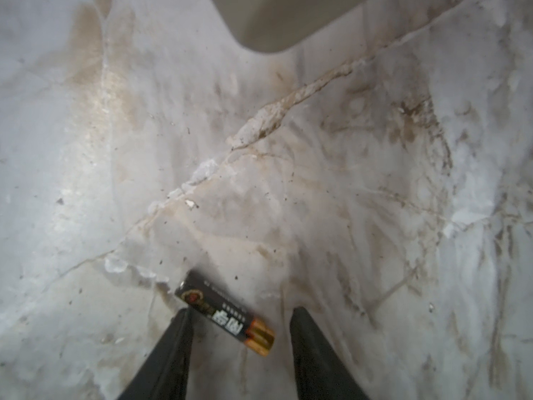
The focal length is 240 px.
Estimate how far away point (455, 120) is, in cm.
12.5
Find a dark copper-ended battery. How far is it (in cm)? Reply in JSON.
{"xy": [197, 291], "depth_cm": 9.9}
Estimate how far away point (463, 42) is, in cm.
12.8
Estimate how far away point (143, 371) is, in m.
0.064
